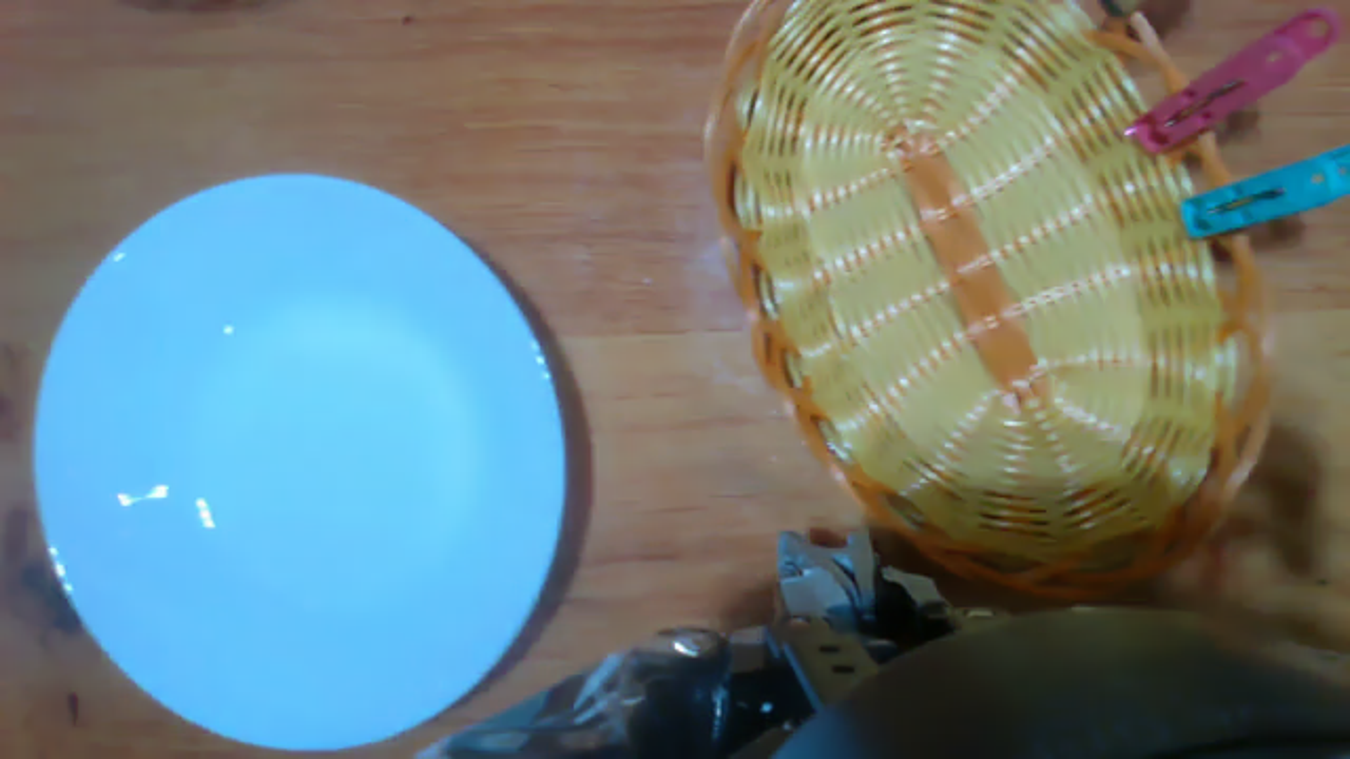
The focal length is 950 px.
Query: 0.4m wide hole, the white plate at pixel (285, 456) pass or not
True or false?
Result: True
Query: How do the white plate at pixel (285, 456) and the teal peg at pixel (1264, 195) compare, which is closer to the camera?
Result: The teal peg
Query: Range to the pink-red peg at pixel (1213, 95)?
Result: 28.5cm
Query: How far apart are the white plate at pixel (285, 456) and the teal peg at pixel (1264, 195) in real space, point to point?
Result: 34.6cm
